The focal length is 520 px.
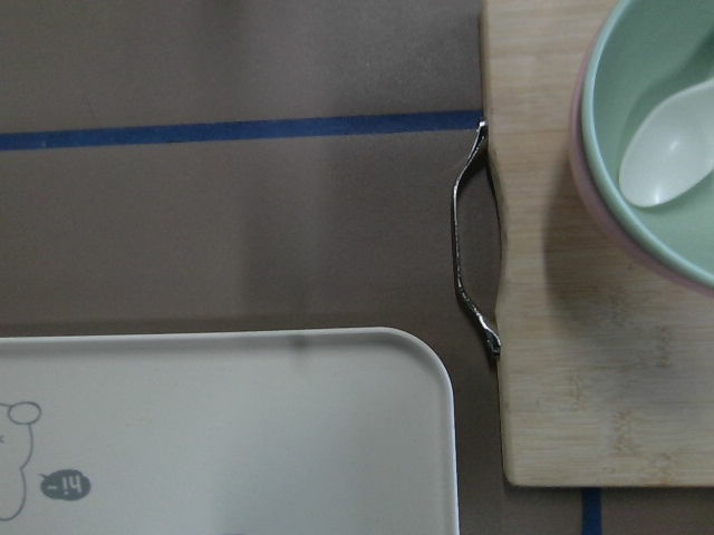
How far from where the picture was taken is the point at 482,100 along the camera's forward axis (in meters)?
0.263

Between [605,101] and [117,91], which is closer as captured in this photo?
[605,101]

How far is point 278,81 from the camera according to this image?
27.6cm

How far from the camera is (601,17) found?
0.246 m

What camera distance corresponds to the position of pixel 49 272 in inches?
11.15

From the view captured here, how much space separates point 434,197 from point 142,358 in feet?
0.575

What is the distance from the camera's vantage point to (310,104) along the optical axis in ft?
0.897

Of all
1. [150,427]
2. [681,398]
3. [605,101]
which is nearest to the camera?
[605,101]

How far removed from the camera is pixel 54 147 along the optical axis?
0.288 meters

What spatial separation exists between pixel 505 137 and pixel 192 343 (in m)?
0.190

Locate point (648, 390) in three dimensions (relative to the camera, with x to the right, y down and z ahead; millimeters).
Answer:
(132, 57, 234)

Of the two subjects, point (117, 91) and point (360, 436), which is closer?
point (360, 436)

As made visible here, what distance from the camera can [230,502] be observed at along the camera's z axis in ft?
0.866

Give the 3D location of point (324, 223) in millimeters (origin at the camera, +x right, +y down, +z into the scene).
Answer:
(-18, -22, 269)

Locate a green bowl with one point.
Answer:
[632,84]

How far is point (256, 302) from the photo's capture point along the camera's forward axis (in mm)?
270

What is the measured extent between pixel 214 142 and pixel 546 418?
0.217m

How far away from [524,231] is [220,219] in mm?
155

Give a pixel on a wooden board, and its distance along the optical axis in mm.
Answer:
(557, 336), 239 mm
